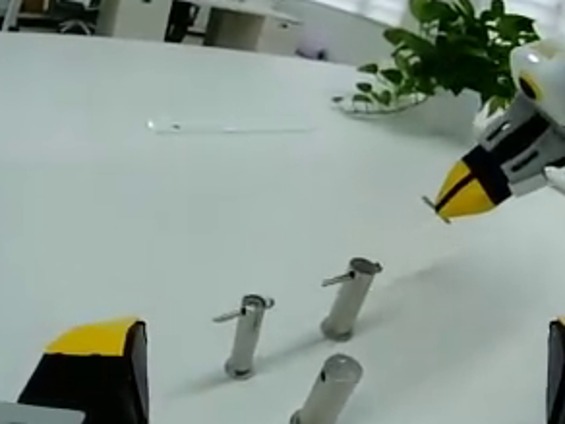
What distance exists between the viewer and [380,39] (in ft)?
10.259

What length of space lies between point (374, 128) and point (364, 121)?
50 millimetres

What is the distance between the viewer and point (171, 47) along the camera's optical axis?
3.302 ft

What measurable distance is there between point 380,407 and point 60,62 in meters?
0.768

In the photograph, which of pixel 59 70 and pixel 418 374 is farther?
pixel 59 70

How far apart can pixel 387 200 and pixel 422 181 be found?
0.421 ft

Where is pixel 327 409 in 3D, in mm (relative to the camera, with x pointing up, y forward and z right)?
(-107, 201, 21)

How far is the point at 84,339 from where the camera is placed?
98 mm

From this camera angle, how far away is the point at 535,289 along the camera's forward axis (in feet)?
1.323

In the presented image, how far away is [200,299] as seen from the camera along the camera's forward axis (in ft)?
0.981

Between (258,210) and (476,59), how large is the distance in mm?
682

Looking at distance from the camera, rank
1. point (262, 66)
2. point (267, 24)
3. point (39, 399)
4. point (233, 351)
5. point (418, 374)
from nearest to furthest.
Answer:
point (39, 399), point (233, 351), point (418, 374), point (262, 66), point (267, 24)

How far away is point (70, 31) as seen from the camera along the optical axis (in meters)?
3.813

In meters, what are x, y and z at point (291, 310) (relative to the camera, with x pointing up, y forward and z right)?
(-0.077, 0.313, 0.005)

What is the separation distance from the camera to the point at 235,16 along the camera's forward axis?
3494 mm

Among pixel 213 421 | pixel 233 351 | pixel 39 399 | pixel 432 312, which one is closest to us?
pixel 39 399

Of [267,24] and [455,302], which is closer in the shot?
[455,302]

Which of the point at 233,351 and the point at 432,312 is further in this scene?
the point at 432,312

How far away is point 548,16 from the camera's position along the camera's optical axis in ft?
6.458

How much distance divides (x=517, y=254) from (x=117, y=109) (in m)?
0.593

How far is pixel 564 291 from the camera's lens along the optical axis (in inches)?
16.14

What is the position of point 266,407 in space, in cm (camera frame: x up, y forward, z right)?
(-12.0, 23.2, -1.3)

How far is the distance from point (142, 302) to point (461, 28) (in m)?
0.912
